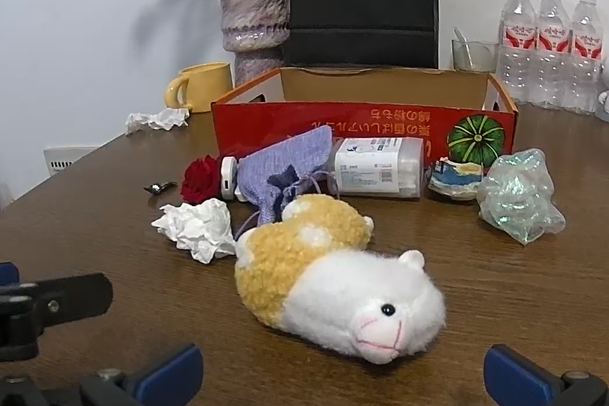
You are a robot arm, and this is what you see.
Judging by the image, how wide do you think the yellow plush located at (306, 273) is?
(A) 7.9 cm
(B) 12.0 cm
B
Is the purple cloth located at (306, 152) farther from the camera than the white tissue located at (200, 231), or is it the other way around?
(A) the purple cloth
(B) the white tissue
A
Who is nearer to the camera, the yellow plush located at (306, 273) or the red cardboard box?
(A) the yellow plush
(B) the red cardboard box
A
